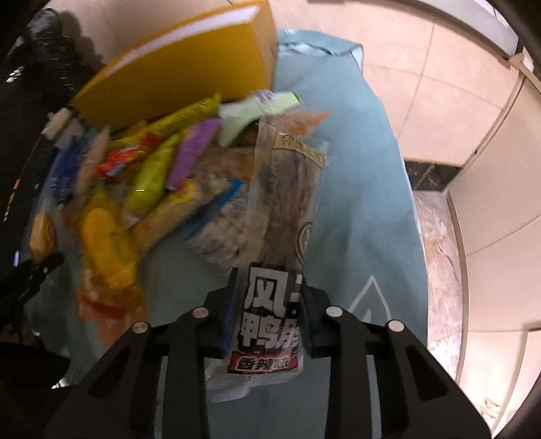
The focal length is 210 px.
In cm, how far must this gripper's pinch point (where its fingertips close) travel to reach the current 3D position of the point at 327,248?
6.1

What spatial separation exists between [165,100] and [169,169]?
0.11 meters

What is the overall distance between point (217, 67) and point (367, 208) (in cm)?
20.0

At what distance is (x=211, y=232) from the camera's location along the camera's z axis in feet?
0.53

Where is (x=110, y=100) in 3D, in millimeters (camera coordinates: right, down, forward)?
(-213, -163, 184)

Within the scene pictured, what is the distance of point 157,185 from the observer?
0.16m

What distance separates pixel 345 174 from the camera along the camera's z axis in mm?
187

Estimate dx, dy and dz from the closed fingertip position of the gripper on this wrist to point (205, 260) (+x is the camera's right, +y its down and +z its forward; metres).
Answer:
(-0.059, -0.001, 0.053)

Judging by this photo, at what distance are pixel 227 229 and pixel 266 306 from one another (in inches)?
3.18

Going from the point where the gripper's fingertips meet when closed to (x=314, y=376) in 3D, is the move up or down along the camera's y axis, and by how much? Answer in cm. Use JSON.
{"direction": "down", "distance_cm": 8.8}

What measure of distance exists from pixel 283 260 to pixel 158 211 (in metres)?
0.13

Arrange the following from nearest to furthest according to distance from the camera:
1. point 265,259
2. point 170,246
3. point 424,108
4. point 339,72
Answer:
point 265,259 < point 170,246 < point 339,72 < point 424,108

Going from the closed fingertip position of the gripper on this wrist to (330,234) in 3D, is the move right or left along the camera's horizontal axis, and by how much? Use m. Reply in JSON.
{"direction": "right", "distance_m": 0.051}

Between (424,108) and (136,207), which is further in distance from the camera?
(424,108)

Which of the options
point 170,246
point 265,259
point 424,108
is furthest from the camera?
point 424,108

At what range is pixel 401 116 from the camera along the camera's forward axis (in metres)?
0.50

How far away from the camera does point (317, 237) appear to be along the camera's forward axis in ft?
0.56

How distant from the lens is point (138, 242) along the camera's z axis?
0.17 meters

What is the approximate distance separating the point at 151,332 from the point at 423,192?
48.12 inches

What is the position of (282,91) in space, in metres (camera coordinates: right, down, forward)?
(0.020, -0.183, 0.253)

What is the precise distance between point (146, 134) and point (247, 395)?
10.29 inches

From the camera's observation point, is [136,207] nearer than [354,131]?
Yes

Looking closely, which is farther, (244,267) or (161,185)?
(161,185)

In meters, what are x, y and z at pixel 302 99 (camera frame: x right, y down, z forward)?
(0.045, -0.162, 0.240)

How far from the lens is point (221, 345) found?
6.2 cm

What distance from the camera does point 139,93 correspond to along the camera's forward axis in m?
0.18

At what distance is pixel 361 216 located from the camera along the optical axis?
0.554 feet
